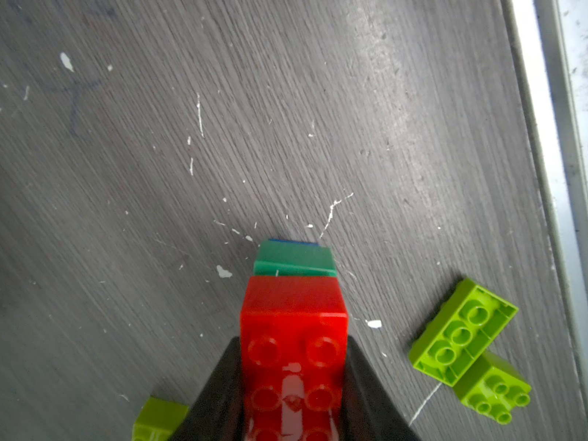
Report the depth value at point (511, 200). I need it in inches. Round it. Just the number.

6

Could you estimate how far point (9, 199) is from the camera (inches)? Round it. Just the number.

6

What is the distance between the camera and point (514, 183) (inches)? Round it. Just the number.

6

what depth is point (344, 331) at
I need it in inches. Round it. Just the number.

3

Please estimate how far point (200, 178) lies from point (478, 31). I need it in inches. Round it. Just the number.

6

